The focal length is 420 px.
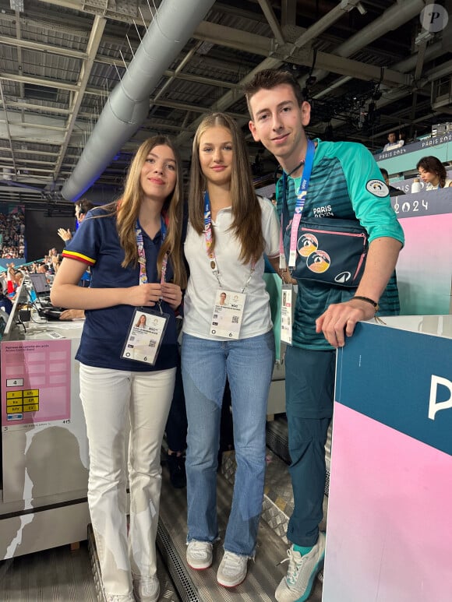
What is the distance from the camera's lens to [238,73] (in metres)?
6.79

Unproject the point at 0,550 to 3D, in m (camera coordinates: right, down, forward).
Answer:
(-0.92, 1.02, 1.72)

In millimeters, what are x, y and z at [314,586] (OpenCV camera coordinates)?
(286, 922, 1367)

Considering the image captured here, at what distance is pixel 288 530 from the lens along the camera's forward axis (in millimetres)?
1316

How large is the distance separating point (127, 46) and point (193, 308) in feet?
19.3

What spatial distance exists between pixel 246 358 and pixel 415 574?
75 centimetres

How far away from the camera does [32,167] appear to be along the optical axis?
12766 mm

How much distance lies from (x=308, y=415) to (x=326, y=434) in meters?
0.10

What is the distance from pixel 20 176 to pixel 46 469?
1443 cm

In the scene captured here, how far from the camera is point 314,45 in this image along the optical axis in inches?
230

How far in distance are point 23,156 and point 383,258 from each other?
499 inches

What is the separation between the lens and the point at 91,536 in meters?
1.81

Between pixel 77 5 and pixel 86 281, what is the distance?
112 inches

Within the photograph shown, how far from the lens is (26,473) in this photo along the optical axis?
1.73m

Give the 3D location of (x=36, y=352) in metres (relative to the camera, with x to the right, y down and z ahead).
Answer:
(-0.78, 0.21, 1.73)

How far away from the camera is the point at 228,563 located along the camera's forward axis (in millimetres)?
1380

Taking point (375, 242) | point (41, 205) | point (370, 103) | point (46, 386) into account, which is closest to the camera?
point (375, 242)

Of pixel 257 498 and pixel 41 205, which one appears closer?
pixel 257 498

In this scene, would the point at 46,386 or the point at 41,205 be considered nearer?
the point at 46,386

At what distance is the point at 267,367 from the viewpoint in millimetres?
1362

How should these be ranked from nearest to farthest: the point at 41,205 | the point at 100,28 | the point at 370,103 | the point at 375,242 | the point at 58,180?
the point at 375,242 → the point at 100,28 → the point at 370,103 → the point at 58,180 → the point at 41,205

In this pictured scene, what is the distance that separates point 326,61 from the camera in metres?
5.61

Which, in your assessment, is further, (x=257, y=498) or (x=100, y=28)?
(x=100, y=28)
